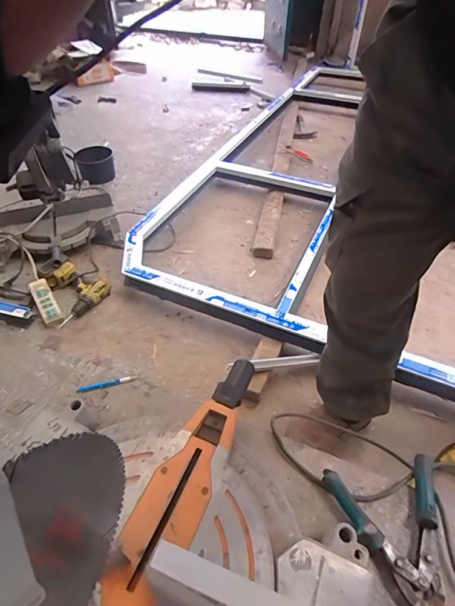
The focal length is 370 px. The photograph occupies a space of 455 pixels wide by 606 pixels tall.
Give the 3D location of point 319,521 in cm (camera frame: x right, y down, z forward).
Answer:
(12.3, 29.2, 49.6)

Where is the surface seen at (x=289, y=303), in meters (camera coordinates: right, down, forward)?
(0.173, 0.001, 1.037)

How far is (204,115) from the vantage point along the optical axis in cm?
193.2

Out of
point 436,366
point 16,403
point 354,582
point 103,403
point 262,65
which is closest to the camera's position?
point 354,582

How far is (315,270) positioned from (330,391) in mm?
483

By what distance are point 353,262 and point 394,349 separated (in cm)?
20.4

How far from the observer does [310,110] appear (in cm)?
205.1

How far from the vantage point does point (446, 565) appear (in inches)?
18.28

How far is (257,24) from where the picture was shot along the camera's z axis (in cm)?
235.8

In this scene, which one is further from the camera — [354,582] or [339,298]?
[339,298]

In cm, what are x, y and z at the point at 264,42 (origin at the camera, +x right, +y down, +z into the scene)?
(24.4, -171.4, 244.5)

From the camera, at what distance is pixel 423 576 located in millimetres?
448

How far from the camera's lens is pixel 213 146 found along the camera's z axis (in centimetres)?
178.8

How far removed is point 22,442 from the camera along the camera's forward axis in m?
0.482

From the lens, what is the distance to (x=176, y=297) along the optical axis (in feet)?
3.399

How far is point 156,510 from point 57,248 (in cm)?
92.0

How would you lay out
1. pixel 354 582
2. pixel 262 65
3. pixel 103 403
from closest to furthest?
pixel 354 582 < pixel 103 403 < pixel 262 65

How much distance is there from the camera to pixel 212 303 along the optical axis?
1.032 meters

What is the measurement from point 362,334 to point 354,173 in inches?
10.53

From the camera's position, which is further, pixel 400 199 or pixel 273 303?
pixel 273 303

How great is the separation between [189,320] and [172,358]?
0.463ft

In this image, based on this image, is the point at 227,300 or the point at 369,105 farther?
the point at 227,300

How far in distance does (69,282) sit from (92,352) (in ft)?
0.866
